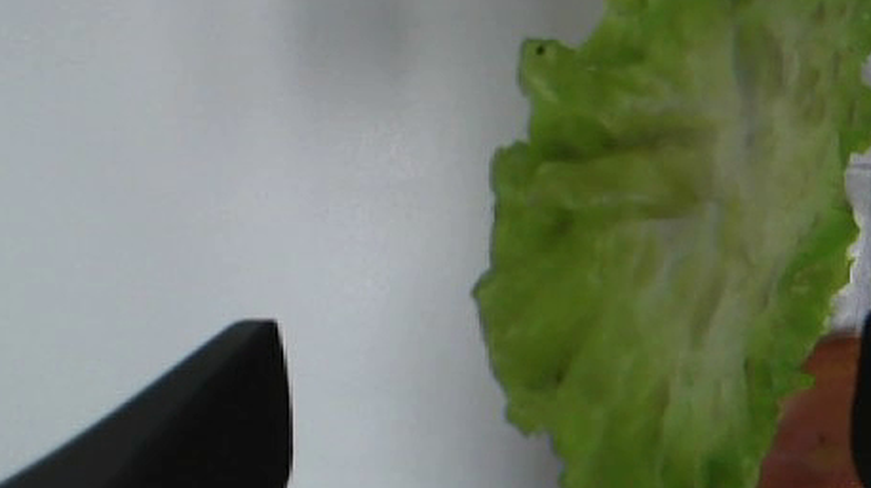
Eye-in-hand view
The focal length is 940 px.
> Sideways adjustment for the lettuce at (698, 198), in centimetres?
2.1 cm right, roughly.
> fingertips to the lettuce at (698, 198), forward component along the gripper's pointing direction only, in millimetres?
32 mm forward.
